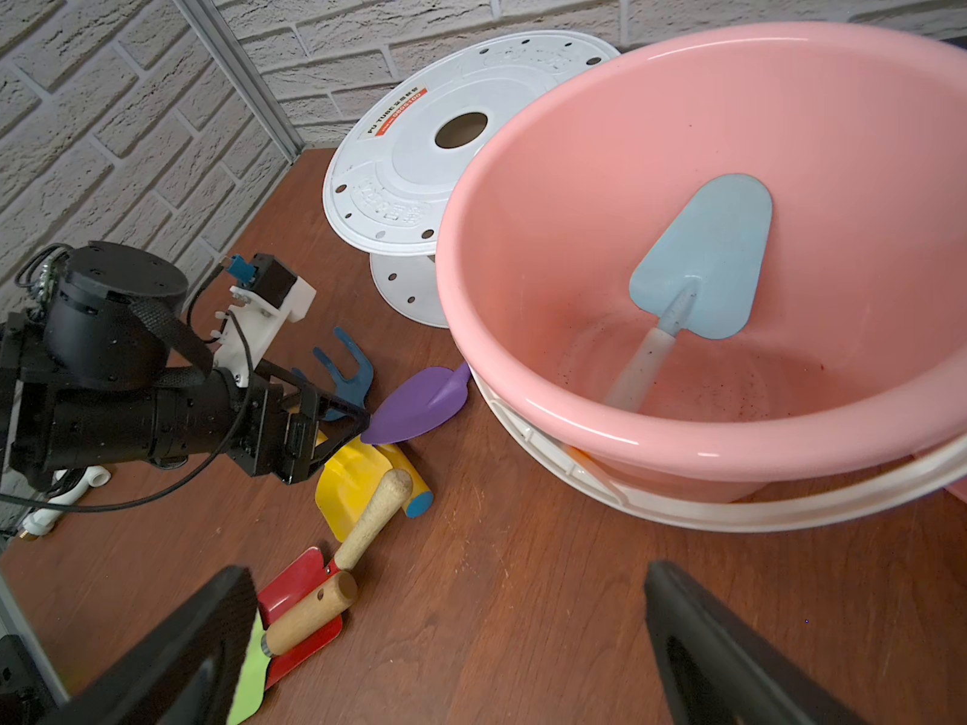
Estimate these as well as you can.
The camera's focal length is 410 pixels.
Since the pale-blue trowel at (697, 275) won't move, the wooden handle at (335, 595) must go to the right in the image to meet it.
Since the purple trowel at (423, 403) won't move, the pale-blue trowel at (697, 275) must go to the left in the image to meet it.
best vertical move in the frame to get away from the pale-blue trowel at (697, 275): down
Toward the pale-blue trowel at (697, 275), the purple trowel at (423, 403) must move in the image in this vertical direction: up.
